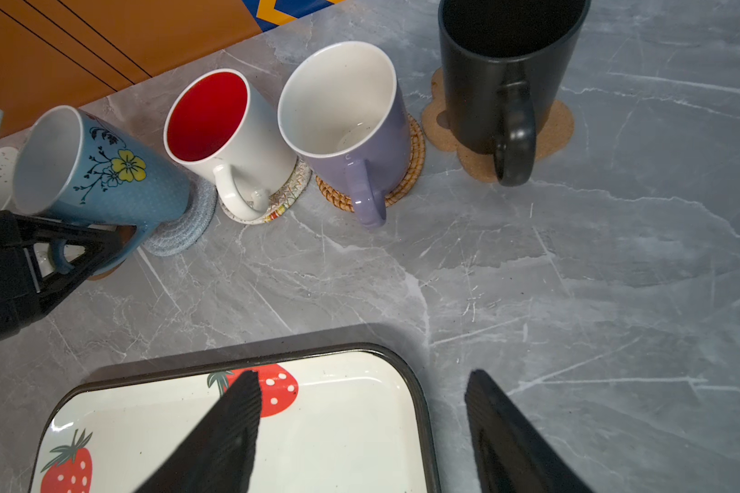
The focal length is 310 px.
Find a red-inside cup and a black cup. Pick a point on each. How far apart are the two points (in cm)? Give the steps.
Red-inside cup: pixel (209, 110), depth ≈ 27.7 cm
Black cup: pixel (516, 2), depth ≈ 20.7 cm
Offset in the image plane ≈ 24.8 cm
Depth offset = 27.7 - 20.7 = 7.0 cm
Distance = √(offset in the image plane² + depth offset²) = √(24.8² + 7.0²) = 25.8 cm
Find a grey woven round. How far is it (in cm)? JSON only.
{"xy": [175, 235], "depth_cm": 32.5}
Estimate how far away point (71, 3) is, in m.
0.379
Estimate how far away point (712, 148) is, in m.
0.212
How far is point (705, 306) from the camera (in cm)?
18.7
